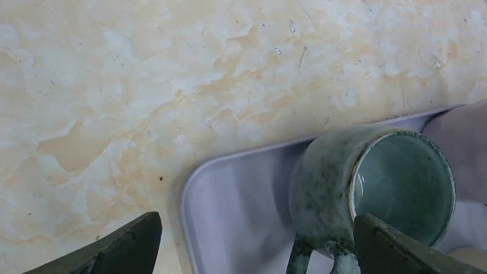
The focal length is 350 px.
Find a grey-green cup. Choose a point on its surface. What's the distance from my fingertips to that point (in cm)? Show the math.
Where the fingertips would meet: pixel (257, 223), depth ≈ 14.9 cm
Grey-green cup: pixel (384, 172), depth ≈ 26.5 cm
Ahead = object depth − fingertip depth = 26.5 − 14.9 = 11.6 cm
Right of the fingertips ≈ 9.8 cm
Down from the fingertips ≈ -2.3 cm
Total distance = √(ahead² + right² + down²) = √(11.6² + 9.8² + (-2.3)²) = 15.4 cm
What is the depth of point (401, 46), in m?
0.319
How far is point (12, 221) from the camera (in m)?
0.213
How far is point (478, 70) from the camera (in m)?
0.351
